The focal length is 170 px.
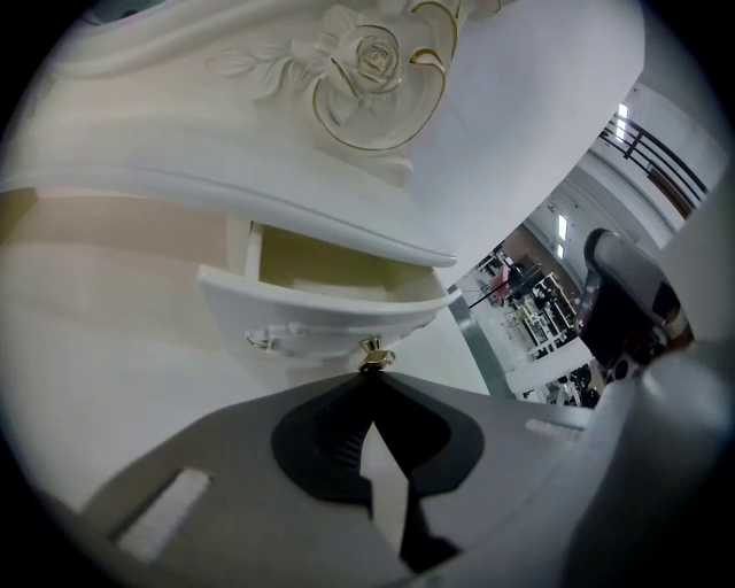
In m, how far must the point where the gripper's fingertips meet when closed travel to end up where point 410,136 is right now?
0.23

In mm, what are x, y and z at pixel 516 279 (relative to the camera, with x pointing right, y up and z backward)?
(2249, 155, -2202)

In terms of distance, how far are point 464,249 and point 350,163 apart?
447 millimetres

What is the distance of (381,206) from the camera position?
128 mm

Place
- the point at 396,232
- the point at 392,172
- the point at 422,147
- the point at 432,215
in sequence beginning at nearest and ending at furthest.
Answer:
the point at 396,232, the point at 392,172, the point at 422,147, the point at 432,215

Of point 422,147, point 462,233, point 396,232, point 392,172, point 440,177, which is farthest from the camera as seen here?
point 462,233

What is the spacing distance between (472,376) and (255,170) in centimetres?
32.3

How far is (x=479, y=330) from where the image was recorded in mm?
2078

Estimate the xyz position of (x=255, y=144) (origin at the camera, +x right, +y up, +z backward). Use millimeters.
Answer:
(-84, 107, -91)

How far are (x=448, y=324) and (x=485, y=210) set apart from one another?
0.32 meters

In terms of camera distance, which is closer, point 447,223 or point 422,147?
point 422,147

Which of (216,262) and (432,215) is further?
(432,215)

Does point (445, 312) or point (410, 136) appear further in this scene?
point (445, 312)

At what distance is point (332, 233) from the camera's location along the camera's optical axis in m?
0.08

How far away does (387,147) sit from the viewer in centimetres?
15.6

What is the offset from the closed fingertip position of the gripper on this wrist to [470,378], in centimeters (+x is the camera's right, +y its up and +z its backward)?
(13.9, -7.6, -10.6)

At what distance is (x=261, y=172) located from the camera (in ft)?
0.23

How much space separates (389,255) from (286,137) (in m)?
0.16

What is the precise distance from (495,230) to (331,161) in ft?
1.74

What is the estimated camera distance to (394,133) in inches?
5.72

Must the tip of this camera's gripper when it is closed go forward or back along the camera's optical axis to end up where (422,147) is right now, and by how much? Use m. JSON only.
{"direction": "forward", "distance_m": 0.104}

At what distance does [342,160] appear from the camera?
0.16 metres

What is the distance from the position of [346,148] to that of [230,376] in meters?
0.23

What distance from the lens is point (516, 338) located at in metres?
3.01

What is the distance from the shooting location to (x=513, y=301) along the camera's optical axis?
12.374ft

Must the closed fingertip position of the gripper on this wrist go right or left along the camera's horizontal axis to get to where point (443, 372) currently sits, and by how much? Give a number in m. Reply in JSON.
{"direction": "right", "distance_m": 0.087}

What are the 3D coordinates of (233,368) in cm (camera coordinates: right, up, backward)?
(-9.7, -5.6, -10.0)
